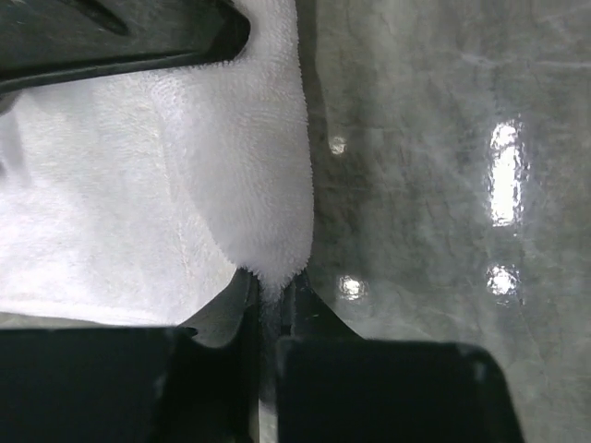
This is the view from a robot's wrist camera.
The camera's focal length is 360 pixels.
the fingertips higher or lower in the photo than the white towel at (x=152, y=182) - lower
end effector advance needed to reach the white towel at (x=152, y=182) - 4cm
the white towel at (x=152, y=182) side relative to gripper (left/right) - left
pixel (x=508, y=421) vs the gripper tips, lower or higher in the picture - lower
